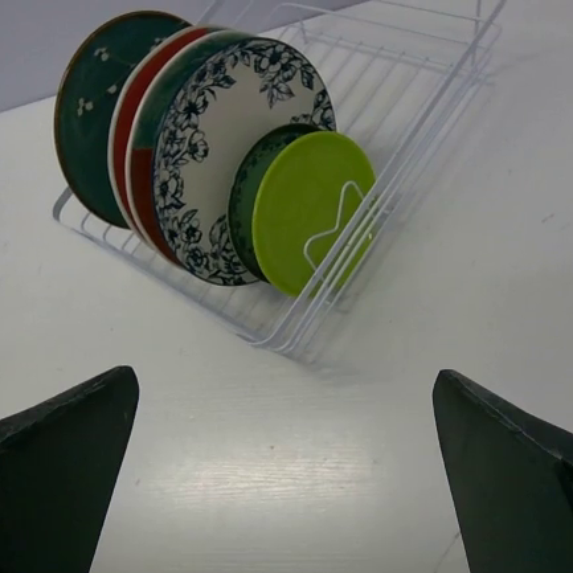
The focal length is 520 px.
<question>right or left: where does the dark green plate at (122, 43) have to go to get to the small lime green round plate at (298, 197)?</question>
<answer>right</answer>
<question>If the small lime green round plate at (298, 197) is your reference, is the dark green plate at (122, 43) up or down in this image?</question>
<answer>up</answer>
